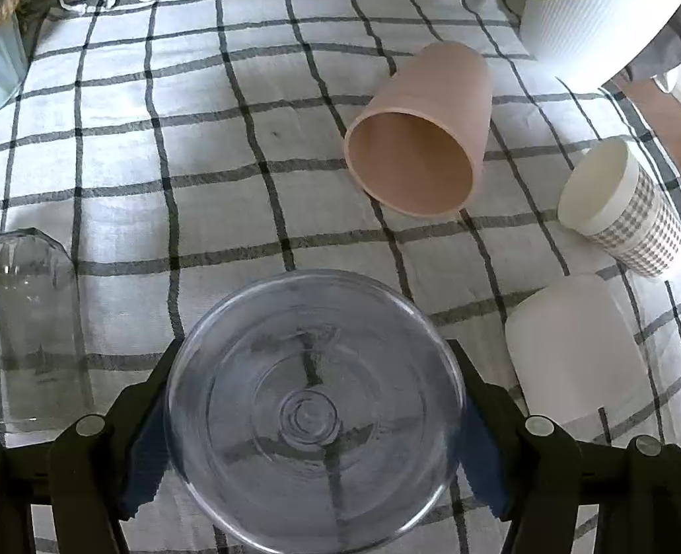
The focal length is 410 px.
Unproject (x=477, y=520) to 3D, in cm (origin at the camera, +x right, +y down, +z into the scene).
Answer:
(7.5, 13.1, 18.1)

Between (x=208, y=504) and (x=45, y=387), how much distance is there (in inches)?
6.21

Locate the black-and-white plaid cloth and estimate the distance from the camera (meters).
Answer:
(201, 137), 0.235 meters

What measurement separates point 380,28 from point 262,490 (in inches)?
13.35

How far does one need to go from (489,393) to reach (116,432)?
0.083m

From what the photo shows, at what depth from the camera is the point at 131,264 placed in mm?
201

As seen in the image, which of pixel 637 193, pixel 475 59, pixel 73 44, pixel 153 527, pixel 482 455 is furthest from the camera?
pixel 73 44

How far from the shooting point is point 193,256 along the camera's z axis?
209mm

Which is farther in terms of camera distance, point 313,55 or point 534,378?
point 313,55

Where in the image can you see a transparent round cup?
(316, 414)

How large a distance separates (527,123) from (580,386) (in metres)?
0.213

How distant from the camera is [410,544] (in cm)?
17.3

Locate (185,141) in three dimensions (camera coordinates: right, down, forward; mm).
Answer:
(-97, -84, 232)

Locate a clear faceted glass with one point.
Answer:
[14,327]

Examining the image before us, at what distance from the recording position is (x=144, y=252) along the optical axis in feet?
0.671

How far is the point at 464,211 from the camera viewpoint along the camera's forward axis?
24.3cm

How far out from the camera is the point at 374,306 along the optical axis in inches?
3.48

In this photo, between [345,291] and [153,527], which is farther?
[153,527]

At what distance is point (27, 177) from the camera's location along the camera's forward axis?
20.7 centimetres

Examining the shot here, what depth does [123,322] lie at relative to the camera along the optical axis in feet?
0.625
